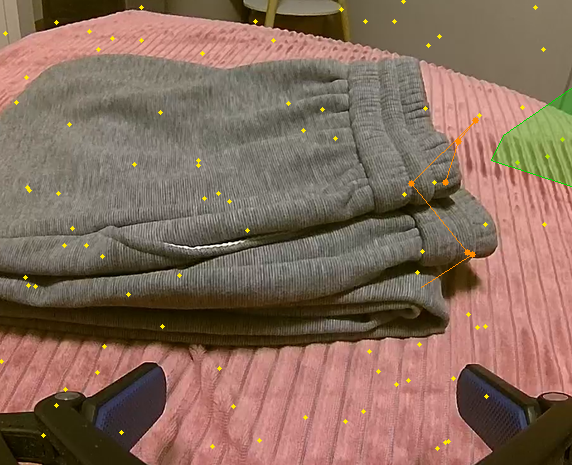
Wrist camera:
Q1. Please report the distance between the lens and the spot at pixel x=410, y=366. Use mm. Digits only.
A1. 219

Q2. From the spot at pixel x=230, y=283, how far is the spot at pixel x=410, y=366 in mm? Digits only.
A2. 97

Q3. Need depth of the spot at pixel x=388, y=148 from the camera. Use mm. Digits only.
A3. 236

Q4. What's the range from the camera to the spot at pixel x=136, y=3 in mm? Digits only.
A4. 2467

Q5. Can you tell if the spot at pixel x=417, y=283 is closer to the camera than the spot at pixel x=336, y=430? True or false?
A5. false

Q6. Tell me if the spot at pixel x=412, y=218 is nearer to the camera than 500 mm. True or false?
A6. true

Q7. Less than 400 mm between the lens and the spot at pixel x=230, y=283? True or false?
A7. true

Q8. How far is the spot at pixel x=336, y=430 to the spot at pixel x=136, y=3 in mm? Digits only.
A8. 2853

